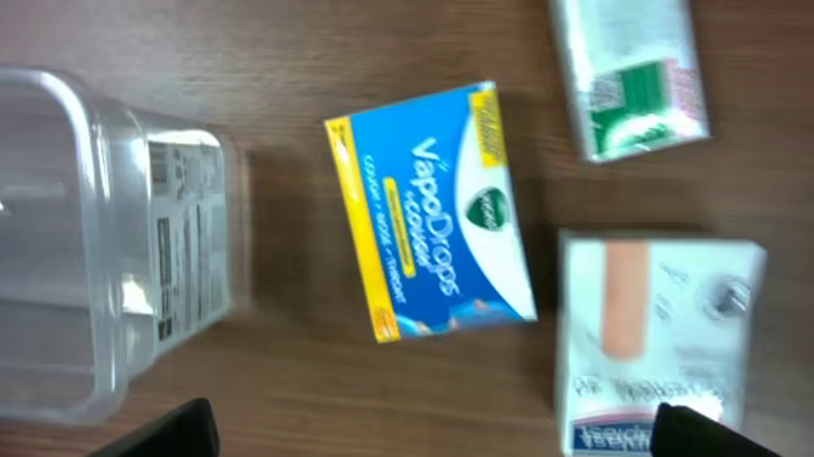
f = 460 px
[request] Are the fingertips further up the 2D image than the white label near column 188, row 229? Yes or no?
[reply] No.
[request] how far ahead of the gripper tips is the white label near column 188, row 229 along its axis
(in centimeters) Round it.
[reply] 13 centimeters.
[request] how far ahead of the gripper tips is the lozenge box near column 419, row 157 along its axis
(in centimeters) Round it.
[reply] 14 centimeters.
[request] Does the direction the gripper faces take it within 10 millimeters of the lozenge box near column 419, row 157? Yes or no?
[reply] No.
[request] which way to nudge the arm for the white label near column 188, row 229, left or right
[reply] Left.
